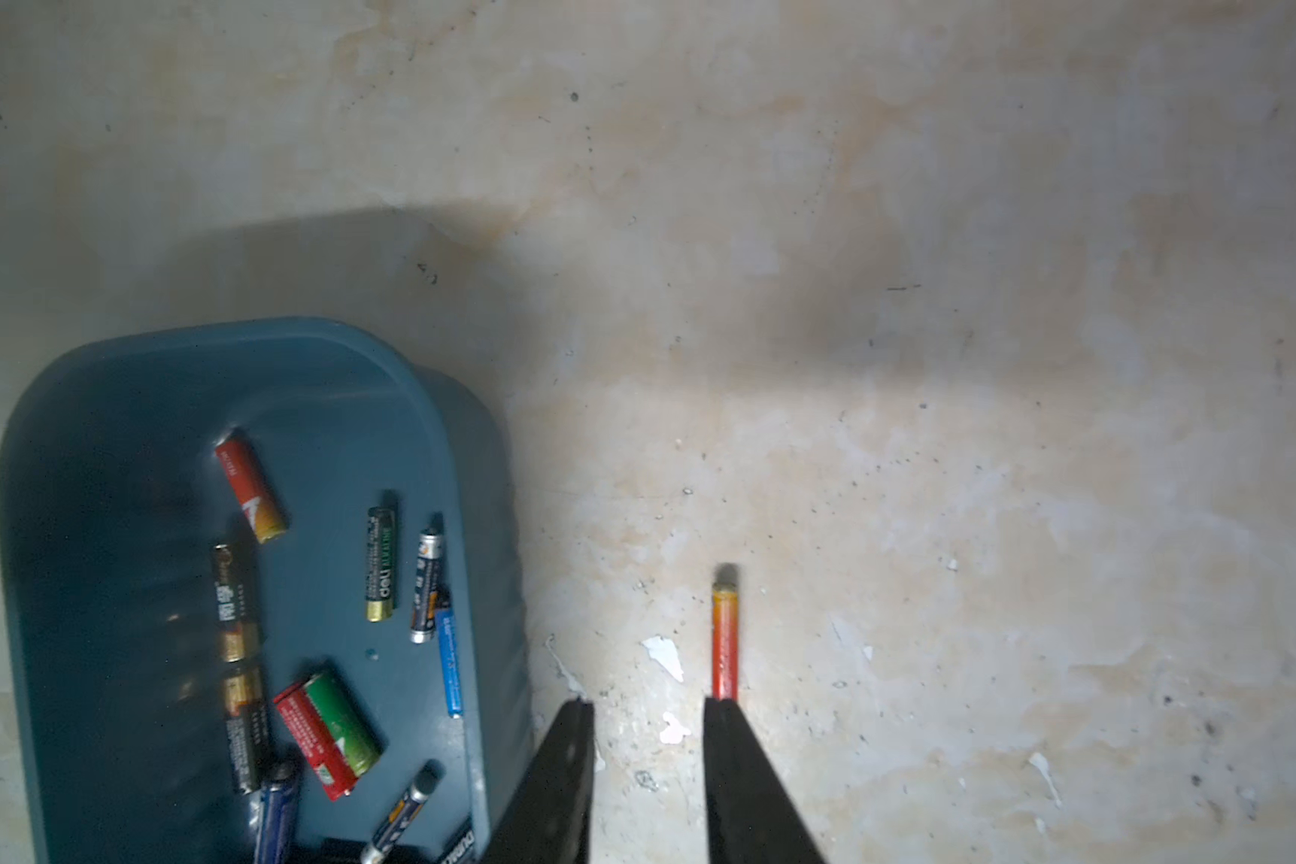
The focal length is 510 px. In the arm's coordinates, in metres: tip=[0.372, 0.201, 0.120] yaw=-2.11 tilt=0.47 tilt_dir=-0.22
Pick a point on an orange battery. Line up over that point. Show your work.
Orange battery: pixel (724, 636)
Going straight down, the gripper lands at: (669, 576)
Error right in the image ~ 0.022 m
Error up in the image ~ -0.019 m
Image right, in the arm's axes = (cos(yaw), sin(yaw)) = (cos(-2.11), sin(-2.11)) = (-0.513, -0.858)
Image up, in the arm's axes = (-sin(yaw), cos(yaw)) = (0.858, -0.513)
Move = error right * image right + error up * image up = 0.022 * (-0.513, -0.858) + (-0.019) * (0.858, -0.513) = (-0.028, -0.009) m
New position = tip + move = (0.372, 0.201) + (-0.028, -0.009) = (0.344, 0.192) m
Distance to move = sqrt((-0.028)**2 + (-0.009)**2) = 0.029 m
Lined up before moving (within 0.02 m)? 0.029 >= 0.02, so no
